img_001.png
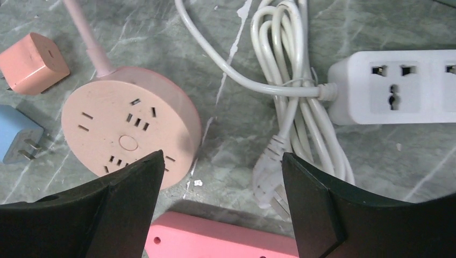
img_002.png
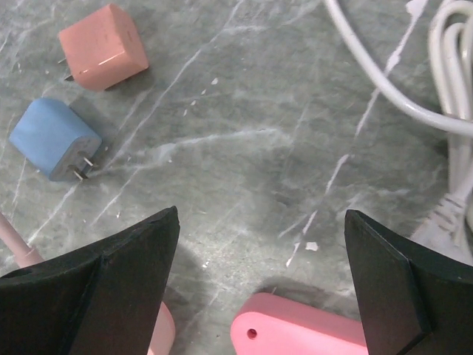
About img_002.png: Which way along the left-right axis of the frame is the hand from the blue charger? right
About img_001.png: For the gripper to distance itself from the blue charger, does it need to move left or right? right
